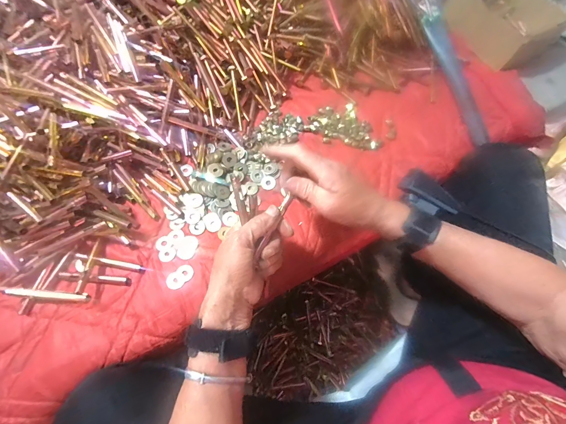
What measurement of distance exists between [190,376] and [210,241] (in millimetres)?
174

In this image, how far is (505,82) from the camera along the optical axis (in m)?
0.51

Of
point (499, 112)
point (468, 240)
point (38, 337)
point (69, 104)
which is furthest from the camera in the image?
point (499, 112)

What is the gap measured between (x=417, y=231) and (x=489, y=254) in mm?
76

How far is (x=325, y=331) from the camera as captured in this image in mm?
674

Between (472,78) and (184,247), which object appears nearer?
(184,247)

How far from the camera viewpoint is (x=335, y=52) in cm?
52.3

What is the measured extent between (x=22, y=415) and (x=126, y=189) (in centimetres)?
28.6

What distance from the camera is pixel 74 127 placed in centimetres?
38.1

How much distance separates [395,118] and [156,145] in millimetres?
400

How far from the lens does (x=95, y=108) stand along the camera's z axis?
0.41 m

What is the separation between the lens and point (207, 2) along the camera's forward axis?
0.49 metres

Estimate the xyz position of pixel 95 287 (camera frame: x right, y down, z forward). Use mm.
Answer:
(-246, 99, 371)

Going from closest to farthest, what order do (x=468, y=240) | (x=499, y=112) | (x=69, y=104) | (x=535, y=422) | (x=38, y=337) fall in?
(x=535, y=422), (x=468, y=240), (x=38, y=337), (x=69, y=104), (x=499, y=112)

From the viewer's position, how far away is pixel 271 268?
13.08 inches

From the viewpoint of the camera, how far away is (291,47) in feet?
1.70

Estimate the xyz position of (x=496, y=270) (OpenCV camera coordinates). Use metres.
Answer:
(0.220, 0.060, 0.292)

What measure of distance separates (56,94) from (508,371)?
685 mm

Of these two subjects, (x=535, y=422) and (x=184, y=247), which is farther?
(x=184, y=247)

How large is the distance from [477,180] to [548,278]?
0.20m

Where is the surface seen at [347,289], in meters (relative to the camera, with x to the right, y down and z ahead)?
(0.164, 0.199, 0.723)

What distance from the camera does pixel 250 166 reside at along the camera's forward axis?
44.7 cm
